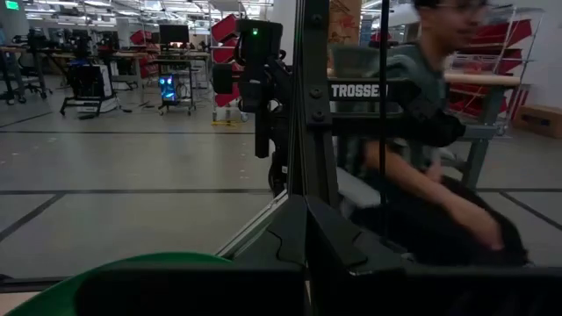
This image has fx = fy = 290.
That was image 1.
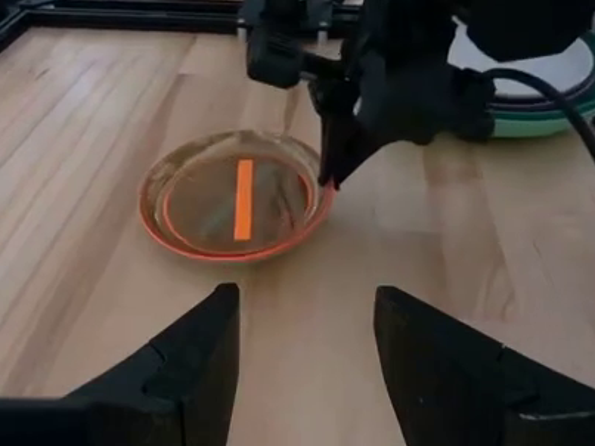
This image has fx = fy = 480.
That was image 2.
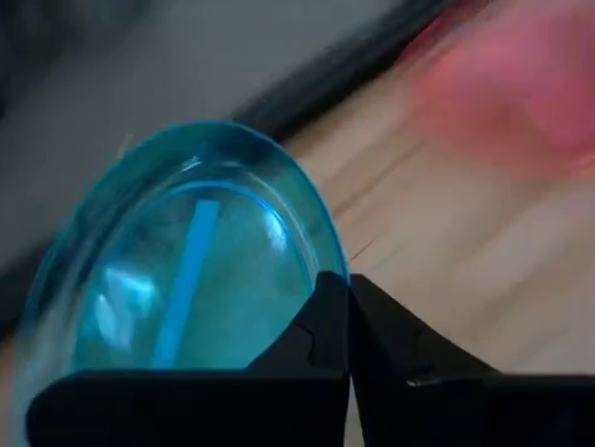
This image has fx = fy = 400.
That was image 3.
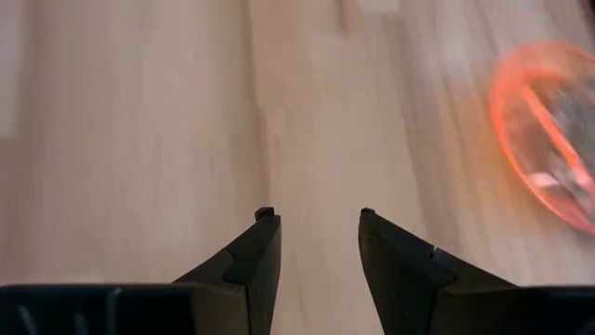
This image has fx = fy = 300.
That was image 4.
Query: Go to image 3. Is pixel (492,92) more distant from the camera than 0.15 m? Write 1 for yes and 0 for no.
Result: 1
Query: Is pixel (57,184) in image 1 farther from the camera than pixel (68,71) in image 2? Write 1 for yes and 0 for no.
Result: 1
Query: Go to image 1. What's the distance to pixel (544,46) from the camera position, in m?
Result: 3.42 m
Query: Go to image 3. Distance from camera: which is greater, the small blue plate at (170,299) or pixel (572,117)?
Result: Pixel (572,117)
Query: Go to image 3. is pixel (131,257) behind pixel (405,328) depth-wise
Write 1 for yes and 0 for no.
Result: 1
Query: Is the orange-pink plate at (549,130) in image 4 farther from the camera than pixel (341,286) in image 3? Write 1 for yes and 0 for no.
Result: 1
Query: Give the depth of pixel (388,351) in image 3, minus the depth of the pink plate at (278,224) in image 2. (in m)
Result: -0.30 m
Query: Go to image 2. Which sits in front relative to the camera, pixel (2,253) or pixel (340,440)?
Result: Pixel (340,440)
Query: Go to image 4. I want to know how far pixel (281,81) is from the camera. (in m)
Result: 0.22 m
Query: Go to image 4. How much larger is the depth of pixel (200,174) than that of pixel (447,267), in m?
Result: 0.12 m
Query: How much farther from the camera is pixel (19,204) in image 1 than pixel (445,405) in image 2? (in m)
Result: 1.96 m
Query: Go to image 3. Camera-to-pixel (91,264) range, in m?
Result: 0.15 m
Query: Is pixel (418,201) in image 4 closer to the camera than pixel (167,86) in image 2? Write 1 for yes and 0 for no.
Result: 1
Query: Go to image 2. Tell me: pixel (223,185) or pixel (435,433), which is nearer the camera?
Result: Pixel (435,433)
